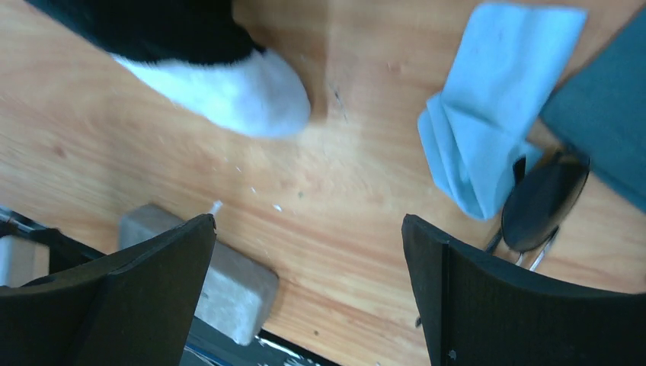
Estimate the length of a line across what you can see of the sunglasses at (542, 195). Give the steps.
True size ≈ 6.5 cm
Opposite edges: (523, 253), (558, 149)
Size in pixels = √((558 − 523)² + (253 − 149)²) = 110 px
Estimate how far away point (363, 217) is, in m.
0.25
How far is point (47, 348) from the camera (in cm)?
6.1
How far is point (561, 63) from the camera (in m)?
0.17
